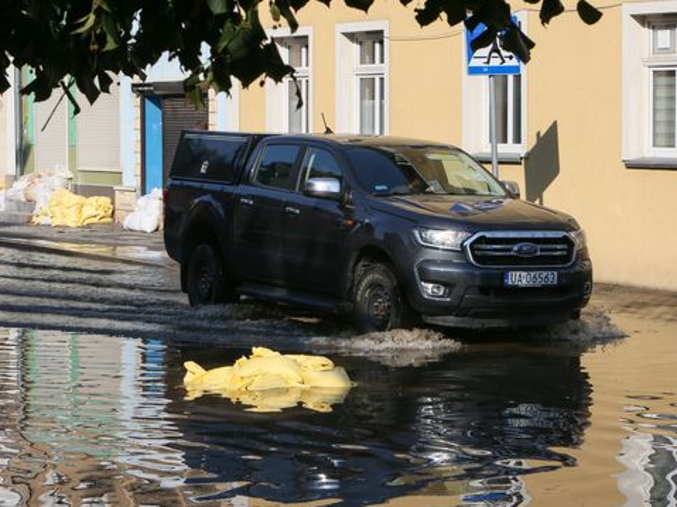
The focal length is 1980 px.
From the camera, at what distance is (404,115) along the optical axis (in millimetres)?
26330

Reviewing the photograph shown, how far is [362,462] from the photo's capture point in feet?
33.4

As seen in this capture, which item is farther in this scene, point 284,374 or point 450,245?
point 450,245

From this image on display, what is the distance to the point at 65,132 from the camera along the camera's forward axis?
38.9 m

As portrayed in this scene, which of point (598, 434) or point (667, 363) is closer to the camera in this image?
point (598, 434)

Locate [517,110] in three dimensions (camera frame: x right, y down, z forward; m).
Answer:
(2.23, -1.78, 24.56)

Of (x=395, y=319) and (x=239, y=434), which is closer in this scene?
(x=239, y=434)

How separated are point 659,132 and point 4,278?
25.6 feet

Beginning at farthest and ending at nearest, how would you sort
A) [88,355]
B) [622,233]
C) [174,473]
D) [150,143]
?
[150,143] → [622,233] → [88,355] → [174,473]

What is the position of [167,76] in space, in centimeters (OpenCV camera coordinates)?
(-294, -304, 3398)

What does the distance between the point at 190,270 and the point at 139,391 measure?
6.25 metres

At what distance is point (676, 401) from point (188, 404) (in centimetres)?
309

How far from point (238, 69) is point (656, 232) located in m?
14.4

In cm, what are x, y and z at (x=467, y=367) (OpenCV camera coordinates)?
(94, 84, 1449)

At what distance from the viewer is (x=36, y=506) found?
348 inches

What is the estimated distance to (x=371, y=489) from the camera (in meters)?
9.36

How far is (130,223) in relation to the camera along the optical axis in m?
33.0

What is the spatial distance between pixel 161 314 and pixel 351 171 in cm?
295

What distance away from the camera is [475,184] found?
56.7ft

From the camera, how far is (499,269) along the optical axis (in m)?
15.7

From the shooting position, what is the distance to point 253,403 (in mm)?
12563

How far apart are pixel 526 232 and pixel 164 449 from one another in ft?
19.8

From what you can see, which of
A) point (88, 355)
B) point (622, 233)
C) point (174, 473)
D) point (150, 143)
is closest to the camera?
point (174, 473)
